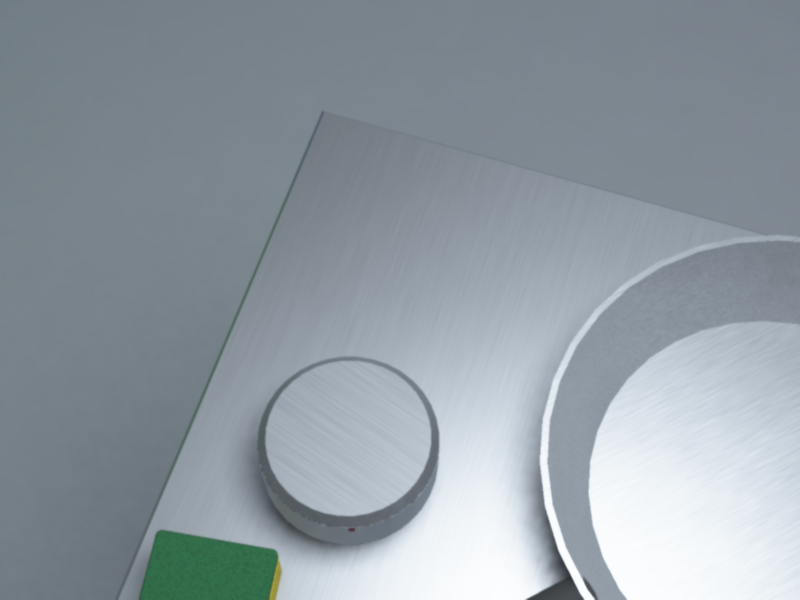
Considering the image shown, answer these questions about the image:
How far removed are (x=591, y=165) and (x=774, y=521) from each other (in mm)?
855

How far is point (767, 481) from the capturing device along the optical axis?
689 millimetres

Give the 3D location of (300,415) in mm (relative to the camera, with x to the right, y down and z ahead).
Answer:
(-46, 54, 670)

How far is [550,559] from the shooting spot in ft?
2.217

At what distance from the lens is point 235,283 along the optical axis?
1.436 m

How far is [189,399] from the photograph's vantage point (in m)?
1.379

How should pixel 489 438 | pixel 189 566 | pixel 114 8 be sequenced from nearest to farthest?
pixel 189 566, pixel 489 438, pixel 114 8

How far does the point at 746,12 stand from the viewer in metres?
1.589

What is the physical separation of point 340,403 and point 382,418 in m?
0.021

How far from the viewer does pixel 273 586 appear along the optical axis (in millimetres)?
650

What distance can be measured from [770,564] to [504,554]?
0.407ft

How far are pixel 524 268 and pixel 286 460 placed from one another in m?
0.170

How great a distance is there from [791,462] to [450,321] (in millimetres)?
181

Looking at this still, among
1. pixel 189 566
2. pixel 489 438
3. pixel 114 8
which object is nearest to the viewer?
pixel 189 566

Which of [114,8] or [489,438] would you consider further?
[114,8]

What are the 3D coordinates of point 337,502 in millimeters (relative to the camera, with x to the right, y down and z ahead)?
(-28, 92, 651)

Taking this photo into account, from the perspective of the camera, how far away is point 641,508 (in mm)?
683

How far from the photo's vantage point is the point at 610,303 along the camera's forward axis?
686 mm

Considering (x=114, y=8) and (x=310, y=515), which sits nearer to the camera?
(x=310, y=515)

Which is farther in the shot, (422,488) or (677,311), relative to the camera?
(677,311)

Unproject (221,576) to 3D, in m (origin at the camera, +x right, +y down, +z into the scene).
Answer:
(-0.080, 0.124, 0.642)

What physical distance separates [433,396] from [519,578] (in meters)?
0.100

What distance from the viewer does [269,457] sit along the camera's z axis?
0.661m
